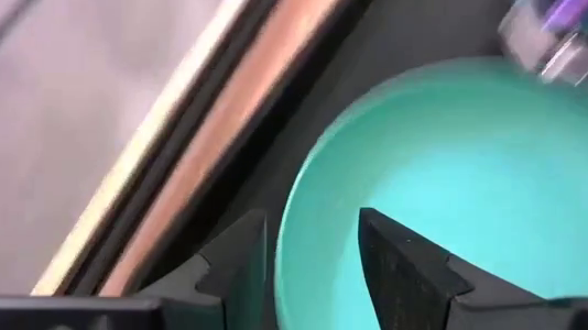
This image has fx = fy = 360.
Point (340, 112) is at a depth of 26.6 centimetres.
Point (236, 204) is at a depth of 25.5 centimetres.
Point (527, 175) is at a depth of 24.8 centimetres.
